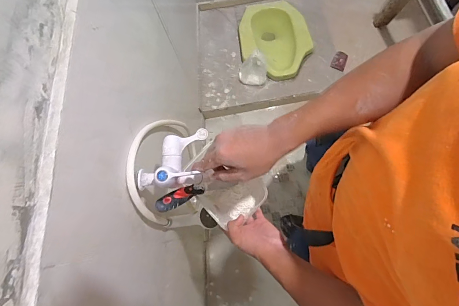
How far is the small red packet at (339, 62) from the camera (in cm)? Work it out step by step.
Edges: (343, 52), (336, 69)
Physical size parallel to the image plane ≈ 9.7 cm
Apparent size = sqrt((343 - 336)^2 + (69 - 52)^2) = 18 px
Focal length ≈ 290 px
Distance from the camera = focal length * physical size / apparent size = 290 * 9.7 / 18 = 156.3 cm
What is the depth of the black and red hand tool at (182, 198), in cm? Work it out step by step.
Edges: (156, 210), (203, 187)
Physical size parallel to the image plane ≈ 10.2 cm
Apparent size = sqrt((203 - 156)^2 + (210 - 187)^2) = 52 px
Distance from the camera = focal length * physical size / apparent size = 290 * 10.2 / 52 = 56.9 cm
